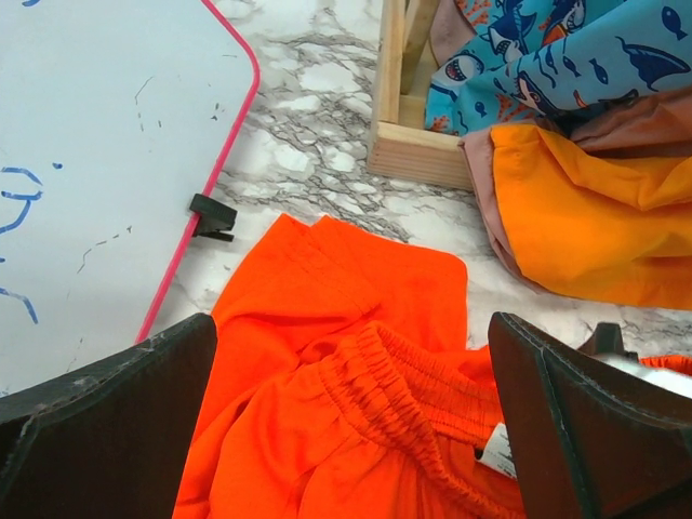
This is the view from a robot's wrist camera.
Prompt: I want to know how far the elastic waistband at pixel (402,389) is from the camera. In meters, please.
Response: I'd say 0.273 m.

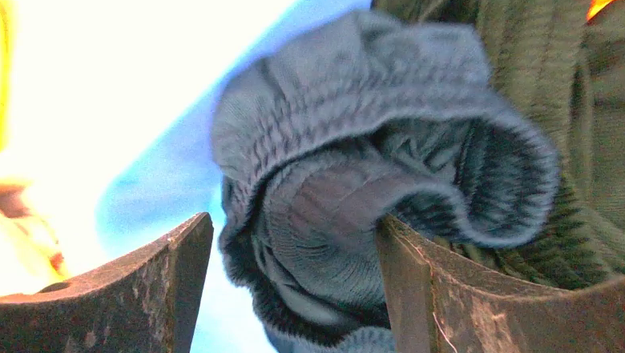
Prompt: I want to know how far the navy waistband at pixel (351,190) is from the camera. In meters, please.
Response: I'd say 0.131 m.

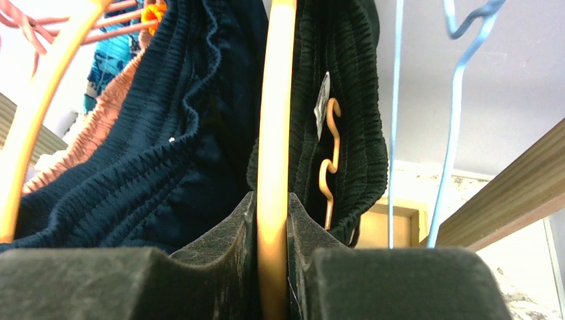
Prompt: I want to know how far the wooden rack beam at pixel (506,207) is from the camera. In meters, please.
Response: I'd say 0.239 m.

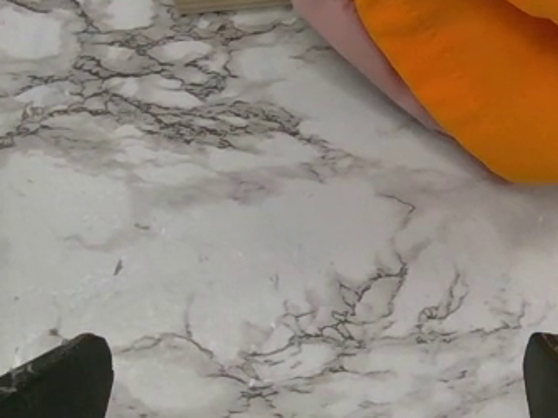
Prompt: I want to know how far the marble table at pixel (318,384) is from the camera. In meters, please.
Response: I'd say 0.291 m.

